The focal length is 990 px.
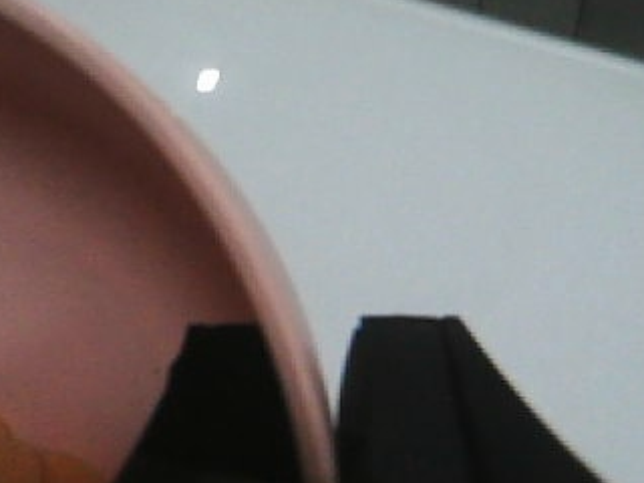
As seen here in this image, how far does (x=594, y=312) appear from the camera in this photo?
0.46 meters

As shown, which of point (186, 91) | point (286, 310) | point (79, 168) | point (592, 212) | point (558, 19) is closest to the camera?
point (286, 310)

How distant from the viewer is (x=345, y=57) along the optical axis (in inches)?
23.79

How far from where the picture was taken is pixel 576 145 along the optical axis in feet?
1.79

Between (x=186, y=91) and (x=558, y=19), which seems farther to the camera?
(x=558, y=19)

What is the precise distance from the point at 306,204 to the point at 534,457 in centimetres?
42.0

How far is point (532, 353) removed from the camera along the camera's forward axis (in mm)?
440

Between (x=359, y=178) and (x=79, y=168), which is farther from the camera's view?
(x=359, y=178)

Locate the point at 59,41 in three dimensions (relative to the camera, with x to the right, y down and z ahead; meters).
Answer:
(-0.027, -0.021, 0.100)

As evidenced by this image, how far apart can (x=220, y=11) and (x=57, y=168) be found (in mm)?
520

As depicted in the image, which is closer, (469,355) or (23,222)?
(469,355)

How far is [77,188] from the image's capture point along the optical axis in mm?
141

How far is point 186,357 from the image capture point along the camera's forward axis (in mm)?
109

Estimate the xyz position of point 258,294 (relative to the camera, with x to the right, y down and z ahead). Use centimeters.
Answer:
(-0.6, 0.5, 9.4)

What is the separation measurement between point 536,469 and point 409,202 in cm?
42.4

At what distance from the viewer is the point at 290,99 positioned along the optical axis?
1.884 feet

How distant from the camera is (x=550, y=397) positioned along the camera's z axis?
42.4 cm

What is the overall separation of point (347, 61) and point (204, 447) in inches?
20.66

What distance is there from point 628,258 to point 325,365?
161 mm

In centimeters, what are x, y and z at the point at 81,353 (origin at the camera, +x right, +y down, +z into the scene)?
(-3.7, 1.7, 15.6)

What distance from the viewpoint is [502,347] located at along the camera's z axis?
1.450ft

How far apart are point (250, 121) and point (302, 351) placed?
472mm

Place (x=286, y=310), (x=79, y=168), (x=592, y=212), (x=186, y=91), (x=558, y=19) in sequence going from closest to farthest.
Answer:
(x=286, y=310) < (x=79, y=168) < (x=592, y=212) < (x=186, y=91) < (x=558, y=19)
